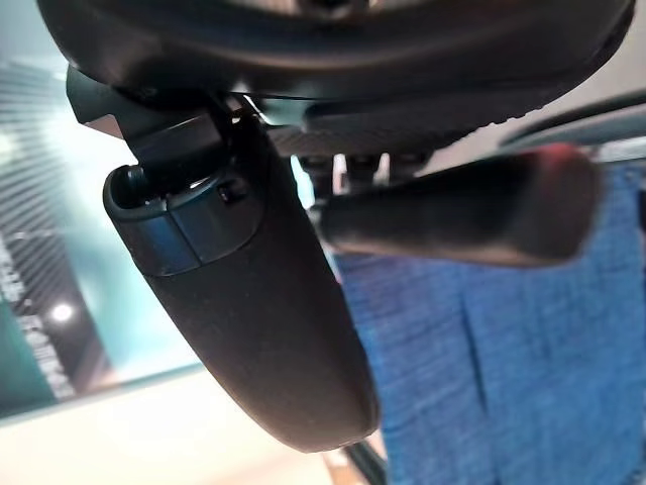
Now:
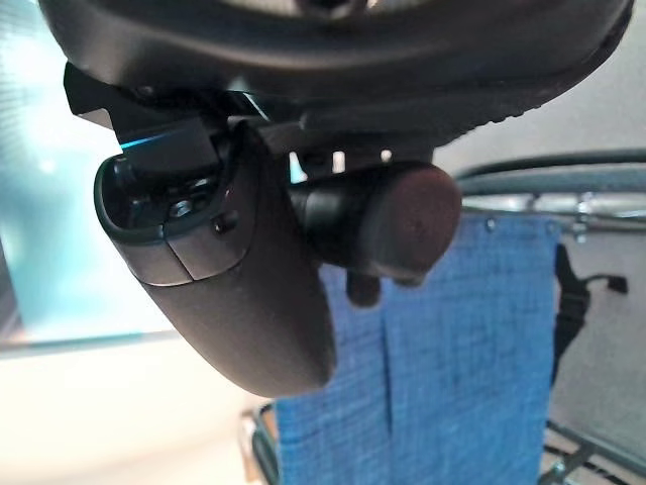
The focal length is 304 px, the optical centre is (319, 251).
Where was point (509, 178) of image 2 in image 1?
[573, 130]
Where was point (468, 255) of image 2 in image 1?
hidden
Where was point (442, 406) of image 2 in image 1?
[536, 380]
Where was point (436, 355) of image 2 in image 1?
[522, 329]
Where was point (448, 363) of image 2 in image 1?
[536, 336]
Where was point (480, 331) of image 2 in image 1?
[565, 298]
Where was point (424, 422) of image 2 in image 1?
[519, 399]
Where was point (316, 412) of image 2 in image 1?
[412, 400]
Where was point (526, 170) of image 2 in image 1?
[591, 118]
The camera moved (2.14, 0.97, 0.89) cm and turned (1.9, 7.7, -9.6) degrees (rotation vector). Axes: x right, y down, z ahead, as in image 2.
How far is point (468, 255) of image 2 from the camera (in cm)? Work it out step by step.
Same point in image 1: hidden, so can't triangulate
Depth ≈ 32.1 cm
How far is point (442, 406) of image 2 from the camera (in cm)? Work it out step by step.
Same point in image 1: (536, 380)
Lens distortion: small
Corrected for the turn = (536, 380) rotated by (-1.9, -7.7, 9.6) degrees = (459, 411)
Disparity in x = 459 - 442 = 17 px
Pixels from centre = 459 - 319 = 140 px
Depth = (focal length × move right - pixels from centre × move ahead) / disparity = (304 × 2.14 - 140 × 0.89) / 17 = (650.56 - 124.6) / 17 = 525.96 / 17 = 30.9 cm
